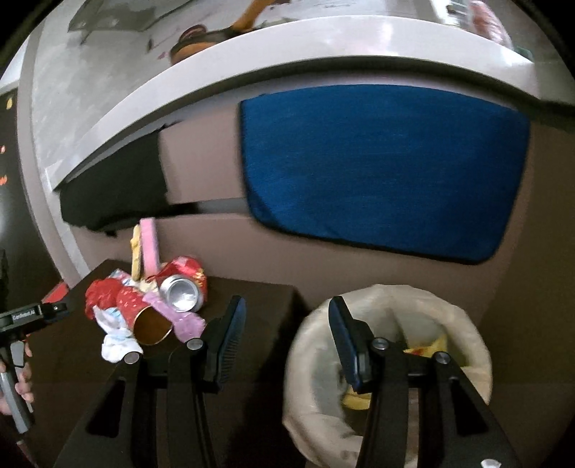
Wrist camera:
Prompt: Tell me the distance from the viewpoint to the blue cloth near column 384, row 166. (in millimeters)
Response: 206

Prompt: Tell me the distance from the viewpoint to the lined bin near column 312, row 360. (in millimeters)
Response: 194

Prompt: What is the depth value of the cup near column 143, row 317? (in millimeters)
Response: 231

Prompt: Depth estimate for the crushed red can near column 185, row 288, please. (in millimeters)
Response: 283

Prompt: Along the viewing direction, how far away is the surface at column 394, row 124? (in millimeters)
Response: 180

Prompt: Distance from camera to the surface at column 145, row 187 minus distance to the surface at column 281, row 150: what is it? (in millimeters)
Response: 81

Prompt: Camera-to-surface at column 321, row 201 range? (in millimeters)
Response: 249

